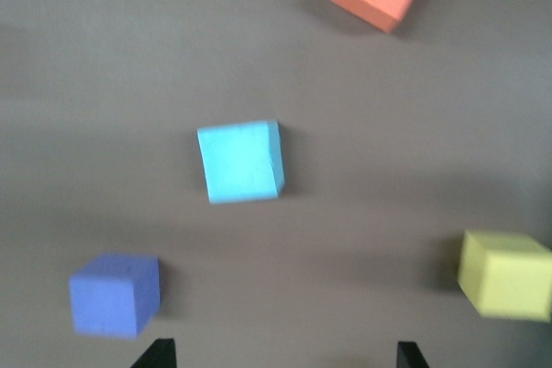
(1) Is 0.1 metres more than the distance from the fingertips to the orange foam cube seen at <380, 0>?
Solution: no
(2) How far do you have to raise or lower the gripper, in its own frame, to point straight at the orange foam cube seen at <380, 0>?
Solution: 0.207 metres up
